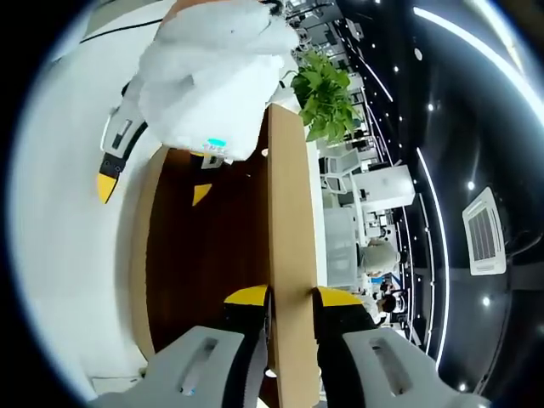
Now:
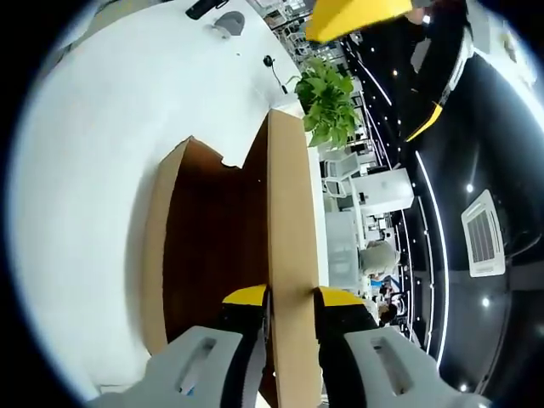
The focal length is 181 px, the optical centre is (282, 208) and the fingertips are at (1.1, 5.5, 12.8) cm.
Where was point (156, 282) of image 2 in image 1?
[141, 279]
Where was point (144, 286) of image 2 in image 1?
[132, 283]
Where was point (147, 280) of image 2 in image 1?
[133, 277]
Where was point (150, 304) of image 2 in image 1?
[137, 300]
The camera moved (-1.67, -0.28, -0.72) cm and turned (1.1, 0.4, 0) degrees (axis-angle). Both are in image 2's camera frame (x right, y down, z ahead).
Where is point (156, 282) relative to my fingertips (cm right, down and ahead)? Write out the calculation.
In image 1: (141, 279)
Lens distortion: too large to triangulate
Estimated depth ≈ 14.2 cm
Right of the camera ≈ -13.1 cm
Down from the camera ≈ 7.7 cm
Offset = (right, down, depth) - fingertips = (-13.1, 7.7, 14.2) - (1.1, 5.5, 12.8) = (-14.2, 2.2, 1.4) cm
Between the fingers? no
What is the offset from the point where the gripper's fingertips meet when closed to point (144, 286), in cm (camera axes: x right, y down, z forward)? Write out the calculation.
In image 1: (132, 283)
Lens distortion: too large to triangulate
Estimated depth ≈ 16.5 cm
Right of the camera ≈ -17.7 cm
Down from the camera ≈ 10.1 cm
Offset = (right, down, depth) - fingertips = (-17.7, 10.1, 16.5) - (1.1, 5.5, 12.8) = (-18.8, 4.6, 3.7) cm
Between the fingers? no
